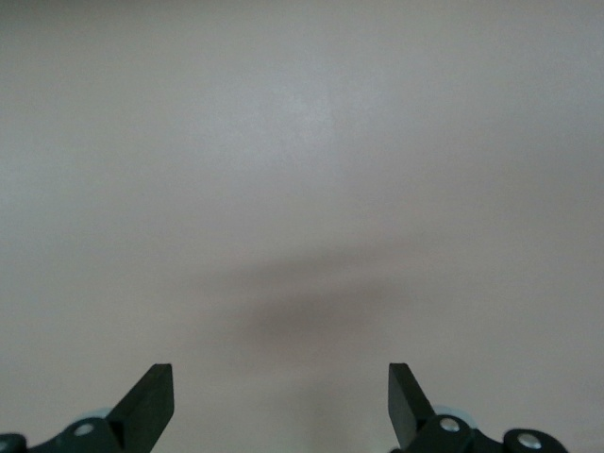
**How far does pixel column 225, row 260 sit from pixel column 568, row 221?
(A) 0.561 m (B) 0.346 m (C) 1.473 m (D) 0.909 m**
A

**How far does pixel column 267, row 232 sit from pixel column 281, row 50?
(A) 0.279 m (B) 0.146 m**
A

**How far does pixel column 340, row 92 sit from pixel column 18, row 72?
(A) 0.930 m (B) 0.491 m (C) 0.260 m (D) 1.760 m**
B

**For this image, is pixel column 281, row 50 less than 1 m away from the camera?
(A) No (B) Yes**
B

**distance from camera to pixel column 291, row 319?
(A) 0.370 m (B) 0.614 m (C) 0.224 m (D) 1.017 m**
B

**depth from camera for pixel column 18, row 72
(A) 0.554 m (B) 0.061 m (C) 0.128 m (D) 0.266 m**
A

